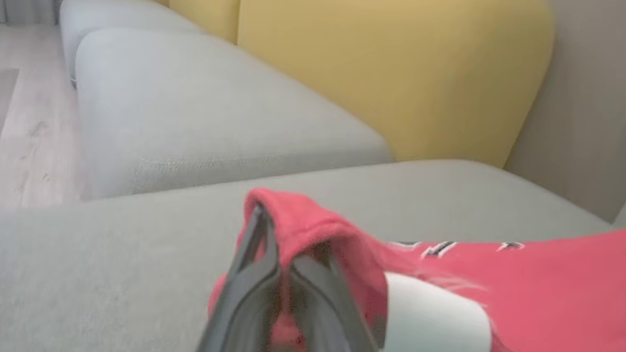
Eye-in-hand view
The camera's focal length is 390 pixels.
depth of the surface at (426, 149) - 86.6cm
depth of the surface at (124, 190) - 58.8cm
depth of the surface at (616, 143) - 82.7cm
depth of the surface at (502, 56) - 80.6cm
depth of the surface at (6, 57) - 202.8cm
